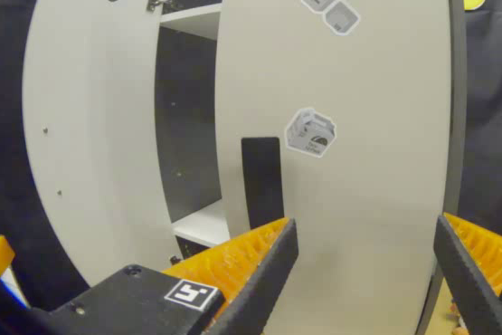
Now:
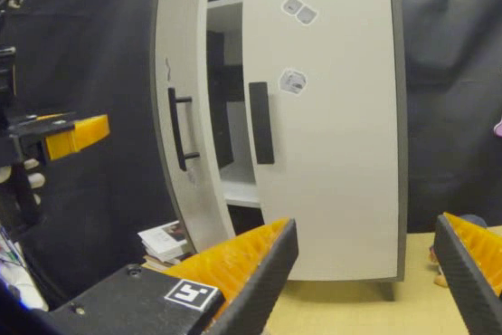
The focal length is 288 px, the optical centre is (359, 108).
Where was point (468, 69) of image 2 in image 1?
out of view
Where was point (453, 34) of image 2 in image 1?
[496, 61]
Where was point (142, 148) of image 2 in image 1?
hidden
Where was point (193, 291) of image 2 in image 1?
on the gripper
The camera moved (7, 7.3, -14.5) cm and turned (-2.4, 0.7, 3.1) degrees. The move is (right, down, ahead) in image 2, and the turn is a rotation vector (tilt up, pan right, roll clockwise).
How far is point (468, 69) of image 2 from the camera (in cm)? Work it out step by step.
Same point in image 1: out of view, so can't triangulate
Depth by eye ≈ 95.4 cm
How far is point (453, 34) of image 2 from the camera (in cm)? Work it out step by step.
Same point in image 1: (496, 61)
Lens distortion: too large to triangulate
Depth by eye ≈ 96.1 cm
